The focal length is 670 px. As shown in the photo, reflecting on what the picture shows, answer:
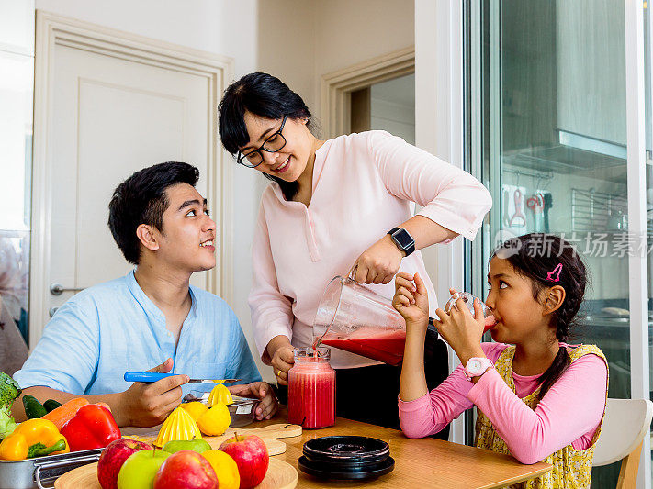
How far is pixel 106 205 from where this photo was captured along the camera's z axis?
3.27 metres

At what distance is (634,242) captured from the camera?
7.18ft

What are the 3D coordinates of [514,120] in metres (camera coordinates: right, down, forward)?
(0.73, -0.48, 2.58)

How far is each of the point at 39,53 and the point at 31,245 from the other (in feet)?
2.83

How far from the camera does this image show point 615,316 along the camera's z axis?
7.37 ft

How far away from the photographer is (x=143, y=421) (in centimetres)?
134

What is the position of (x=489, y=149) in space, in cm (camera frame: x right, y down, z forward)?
(65, -38, 266)

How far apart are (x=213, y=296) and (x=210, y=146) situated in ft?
5.91

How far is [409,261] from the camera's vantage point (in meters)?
1.64

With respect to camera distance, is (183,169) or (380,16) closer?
(183,169)

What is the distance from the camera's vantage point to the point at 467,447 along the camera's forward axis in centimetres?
130

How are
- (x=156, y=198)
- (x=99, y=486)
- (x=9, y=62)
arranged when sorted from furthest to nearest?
(x=9, y=62), (x=156, y=198), (x=99, y=486)

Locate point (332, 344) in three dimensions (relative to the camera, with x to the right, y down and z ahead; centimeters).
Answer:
(1, 21, 143)

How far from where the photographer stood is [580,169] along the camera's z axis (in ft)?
7.68

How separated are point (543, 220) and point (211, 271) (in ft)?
5.93

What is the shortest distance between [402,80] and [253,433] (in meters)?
4.11

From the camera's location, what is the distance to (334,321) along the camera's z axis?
1399 mm

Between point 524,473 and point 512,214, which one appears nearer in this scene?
point 524,473

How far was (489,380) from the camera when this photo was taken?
1.28m

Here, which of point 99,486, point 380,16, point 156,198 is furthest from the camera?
point 380,16

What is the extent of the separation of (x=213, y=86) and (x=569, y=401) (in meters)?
2.86

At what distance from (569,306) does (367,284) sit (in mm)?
464

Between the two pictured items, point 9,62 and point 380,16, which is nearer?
point 9,62
